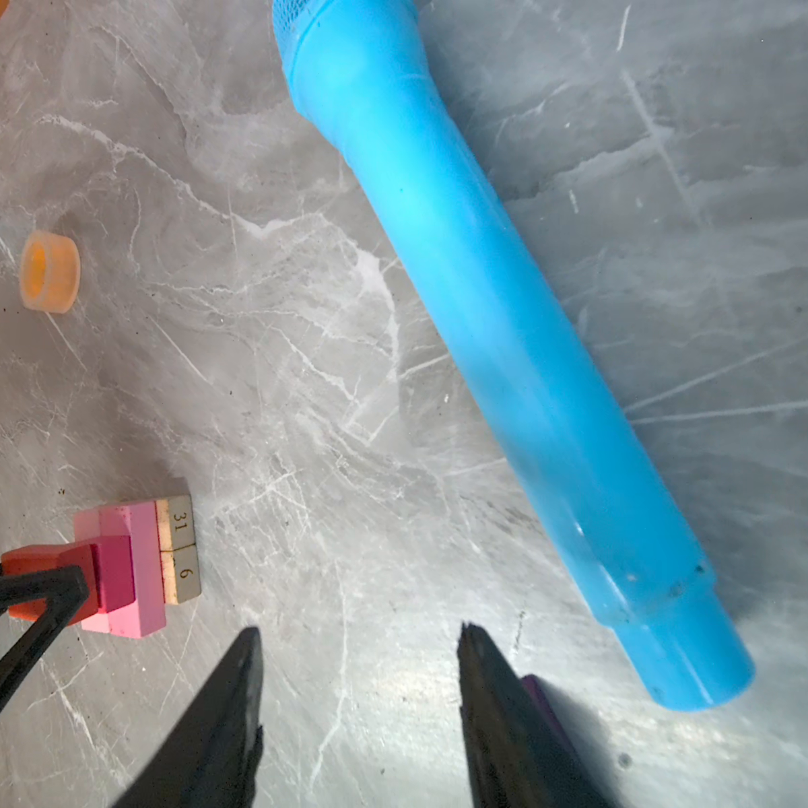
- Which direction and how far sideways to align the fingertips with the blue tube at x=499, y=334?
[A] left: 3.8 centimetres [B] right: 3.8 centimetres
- [B]
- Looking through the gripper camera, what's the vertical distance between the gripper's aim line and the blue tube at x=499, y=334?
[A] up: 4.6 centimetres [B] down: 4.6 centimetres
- [A]
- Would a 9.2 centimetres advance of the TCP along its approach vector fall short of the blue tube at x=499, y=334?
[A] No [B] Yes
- [A]
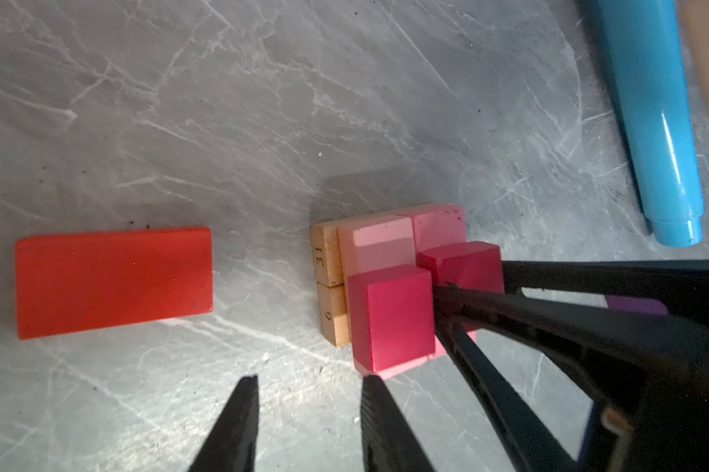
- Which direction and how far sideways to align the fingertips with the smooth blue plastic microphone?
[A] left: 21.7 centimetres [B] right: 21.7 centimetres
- [B]
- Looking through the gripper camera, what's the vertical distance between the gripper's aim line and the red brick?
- up: 0.6 centimetres
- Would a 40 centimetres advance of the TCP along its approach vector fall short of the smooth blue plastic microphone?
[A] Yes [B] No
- [B]
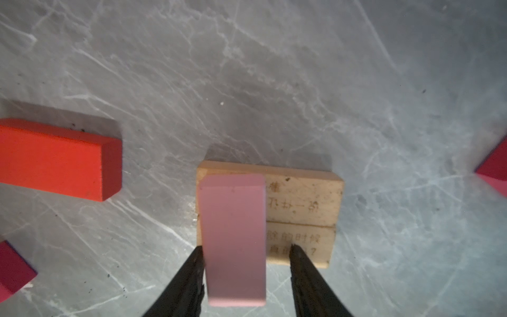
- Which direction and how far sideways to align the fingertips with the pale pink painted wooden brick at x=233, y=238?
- left: 0.6 centimetres
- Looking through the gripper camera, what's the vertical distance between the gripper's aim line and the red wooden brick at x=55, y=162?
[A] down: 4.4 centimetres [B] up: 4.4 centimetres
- [B]
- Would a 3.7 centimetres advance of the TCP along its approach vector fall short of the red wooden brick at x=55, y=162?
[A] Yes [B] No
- [B]
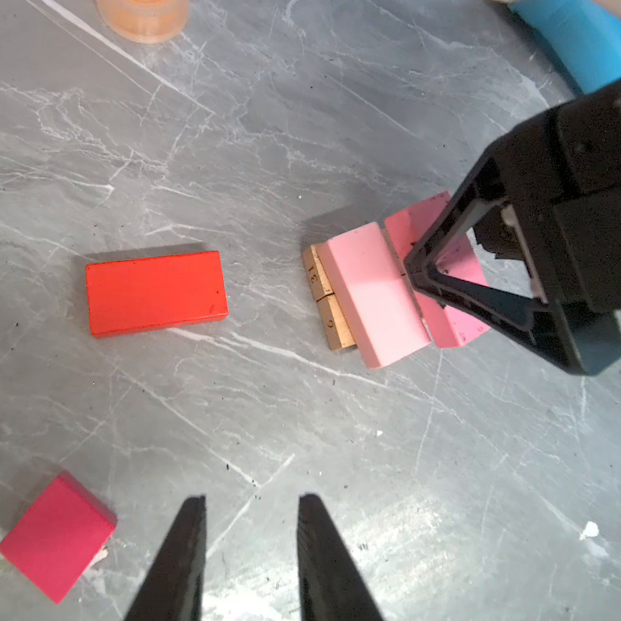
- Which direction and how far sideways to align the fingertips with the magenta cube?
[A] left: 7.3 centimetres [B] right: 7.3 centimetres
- [A]
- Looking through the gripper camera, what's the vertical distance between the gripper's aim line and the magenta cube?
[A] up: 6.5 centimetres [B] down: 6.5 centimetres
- [B]
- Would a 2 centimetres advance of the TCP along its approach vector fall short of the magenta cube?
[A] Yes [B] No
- [A]
